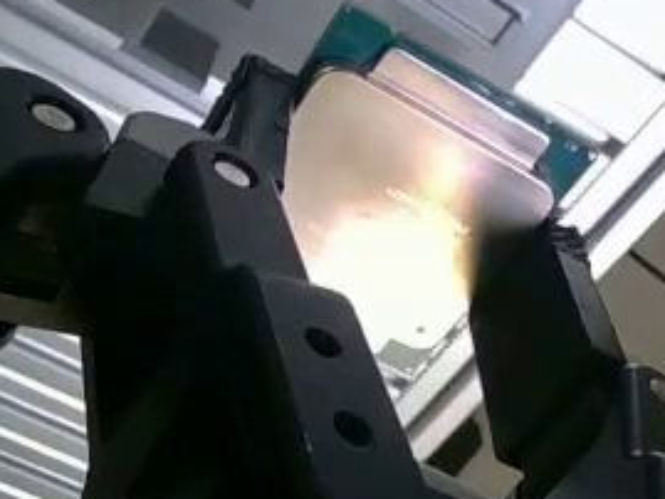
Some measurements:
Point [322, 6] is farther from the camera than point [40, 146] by 27.1 centimeters.
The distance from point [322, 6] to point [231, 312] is 30.0 centimeters.
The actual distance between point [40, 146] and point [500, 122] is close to 6.6 centimeters.
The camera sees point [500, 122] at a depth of 13.8 centimeters.
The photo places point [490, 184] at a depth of 14.2 centimeters.
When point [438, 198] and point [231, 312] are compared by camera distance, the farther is point [438, 198].
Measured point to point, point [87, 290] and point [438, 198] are 5.9 centimeters apart.
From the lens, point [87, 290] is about 10.2 centimeters away.
